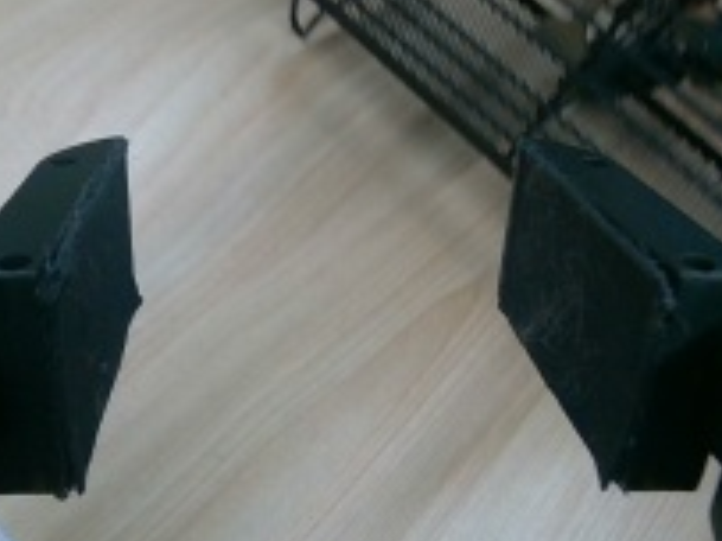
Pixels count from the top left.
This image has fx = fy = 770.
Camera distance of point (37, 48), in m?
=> ~0.259 metres
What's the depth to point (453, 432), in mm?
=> ~243 millimetres
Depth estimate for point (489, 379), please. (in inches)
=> ~10.1 inches
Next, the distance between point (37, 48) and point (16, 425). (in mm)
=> ~219 millimetres
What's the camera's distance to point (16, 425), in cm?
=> ~7.8 centimetres
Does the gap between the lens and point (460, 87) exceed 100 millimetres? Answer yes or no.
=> Yes
